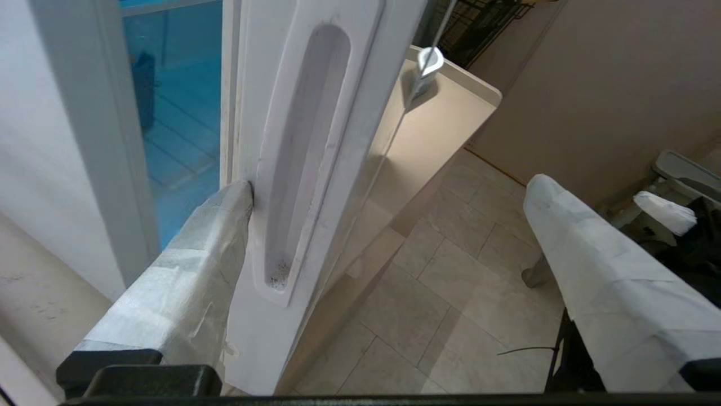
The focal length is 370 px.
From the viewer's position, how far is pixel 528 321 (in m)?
1.654

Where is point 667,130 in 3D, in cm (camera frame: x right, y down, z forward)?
(137.9, -34.9, 163.4)

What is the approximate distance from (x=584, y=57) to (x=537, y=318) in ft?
3.954

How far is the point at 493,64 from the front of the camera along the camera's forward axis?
72.83 inches

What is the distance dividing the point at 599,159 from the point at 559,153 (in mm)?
189

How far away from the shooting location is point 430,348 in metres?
1.405

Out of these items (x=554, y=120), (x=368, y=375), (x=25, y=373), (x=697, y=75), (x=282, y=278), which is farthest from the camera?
(x=554, y=120)

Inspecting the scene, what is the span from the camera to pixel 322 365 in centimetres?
122.0

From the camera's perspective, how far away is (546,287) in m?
1.829

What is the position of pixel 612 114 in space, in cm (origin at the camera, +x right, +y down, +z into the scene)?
(118.3, -44.3, 171.5)

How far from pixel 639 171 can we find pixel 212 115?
204.0cm

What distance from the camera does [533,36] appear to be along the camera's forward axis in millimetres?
1705

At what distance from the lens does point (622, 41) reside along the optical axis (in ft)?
5.052

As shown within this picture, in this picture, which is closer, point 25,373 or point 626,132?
point 25,373

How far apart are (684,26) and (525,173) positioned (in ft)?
2.996

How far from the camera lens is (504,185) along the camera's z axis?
2.233 metres

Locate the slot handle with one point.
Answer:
(301,164)

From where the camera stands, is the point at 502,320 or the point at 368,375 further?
the point at 502,320
